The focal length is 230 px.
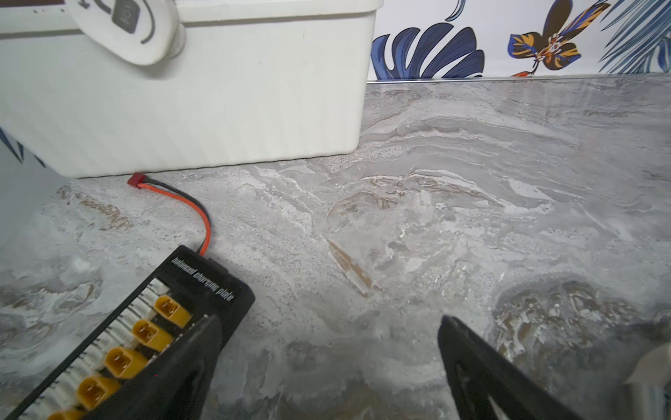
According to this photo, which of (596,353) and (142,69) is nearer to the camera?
(596,353)

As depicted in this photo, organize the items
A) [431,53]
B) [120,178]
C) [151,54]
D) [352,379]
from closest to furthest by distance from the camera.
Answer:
1. [352,379]
2. [151,54]
3. [120,178]
4. [431,53]

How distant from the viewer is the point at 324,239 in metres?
0.195

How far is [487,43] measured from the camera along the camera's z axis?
38.3 cm

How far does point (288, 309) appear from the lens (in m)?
0.159

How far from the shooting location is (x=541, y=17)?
36.1 centimetres

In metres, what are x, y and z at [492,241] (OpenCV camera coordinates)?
(0.132, 0.033, 0.191)

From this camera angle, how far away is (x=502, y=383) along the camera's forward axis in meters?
0.066

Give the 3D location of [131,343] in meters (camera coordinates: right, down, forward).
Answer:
(-0.114, 0.078, 0.135)

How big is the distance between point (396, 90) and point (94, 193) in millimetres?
388

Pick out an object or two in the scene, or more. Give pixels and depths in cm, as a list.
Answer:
- white storage box [217, 109]: 19.9 cm
- black charging plate [145, 334]: 13.4 cm

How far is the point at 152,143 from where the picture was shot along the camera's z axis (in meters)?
0.222

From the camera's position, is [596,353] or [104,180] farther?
[104,180]

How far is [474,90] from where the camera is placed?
35.4 centimetres

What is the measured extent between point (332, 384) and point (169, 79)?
8.83 inches

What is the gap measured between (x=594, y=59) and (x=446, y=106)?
1.066 feet

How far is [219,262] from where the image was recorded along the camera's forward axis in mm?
182

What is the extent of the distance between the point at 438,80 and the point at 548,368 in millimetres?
368
